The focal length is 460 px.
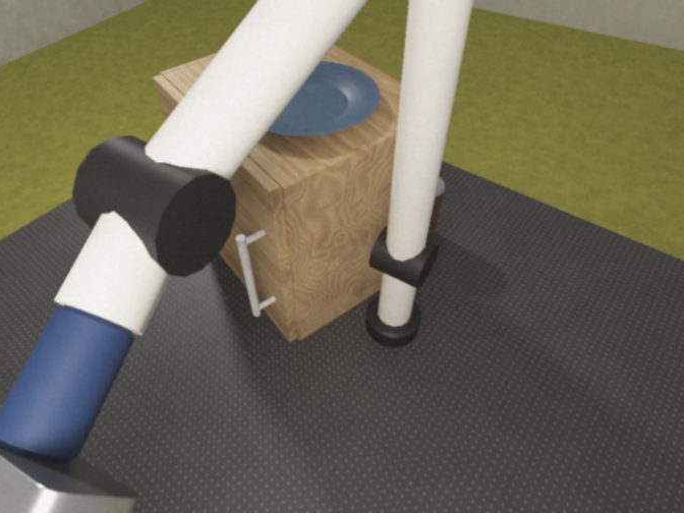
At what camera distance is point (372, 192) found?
0.576 meters

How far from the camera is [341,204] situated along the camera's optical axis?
1.806ft

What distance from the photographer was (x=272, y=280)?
610 millimetres

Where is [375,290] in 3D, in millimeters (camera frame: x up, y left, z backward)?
(-55, -53, -751)

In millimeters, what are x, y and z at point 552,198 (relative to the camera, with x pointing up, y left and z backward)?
(249, -906, -2080)

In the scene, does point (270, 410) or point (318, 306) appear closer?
point (270, 410)

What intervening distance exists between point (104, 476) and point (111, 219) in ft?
0.410

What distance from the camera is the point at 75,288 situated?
216 mm

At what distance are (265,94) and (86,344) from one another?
0.510 feet

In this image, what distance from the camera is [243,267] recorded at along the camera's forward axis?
0.556m

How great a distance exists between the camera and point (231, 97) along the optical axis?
239mm

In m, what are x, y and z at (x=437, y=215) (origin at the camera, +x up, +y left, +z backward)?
(0.068, -0.156, -0.778)

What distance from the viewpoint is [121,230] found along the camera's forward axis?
0.745ft

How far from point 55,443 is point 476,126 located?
2.505 metres

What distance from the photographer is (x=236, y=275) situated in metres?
0.771

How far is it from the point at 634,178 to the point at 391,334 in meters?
2.002

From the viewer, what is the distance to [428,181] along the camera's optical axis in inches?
18.48

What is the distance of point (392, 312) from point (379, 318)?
0.037 meters

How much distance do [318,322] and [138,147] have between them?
48.1cm
